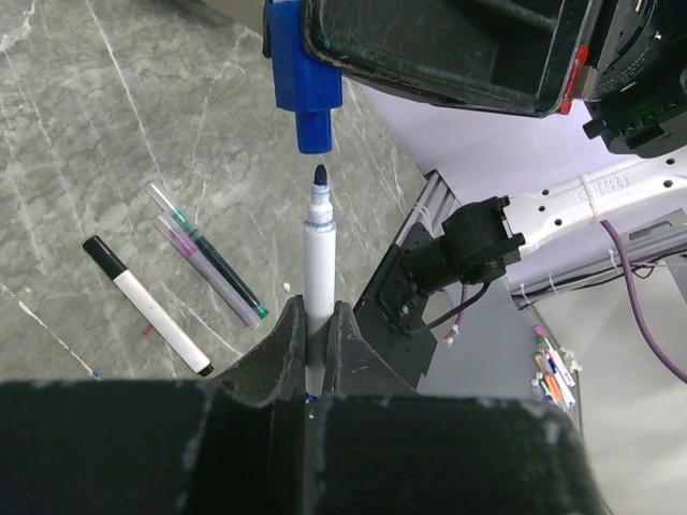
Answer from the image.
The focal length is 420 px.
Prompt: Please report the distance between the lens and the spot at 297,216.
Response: 45.1 cm

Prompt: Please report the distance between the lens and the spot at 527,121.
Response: 68.6 cm

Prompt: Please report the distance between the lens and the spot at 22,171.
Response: 27.0 cm

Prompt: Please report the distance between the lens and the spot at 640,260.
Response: 68.1 cm

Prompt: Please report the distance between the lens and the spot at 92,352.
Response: 25.9 cm

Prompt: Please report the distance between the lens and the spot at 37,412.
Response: 3.2 cm

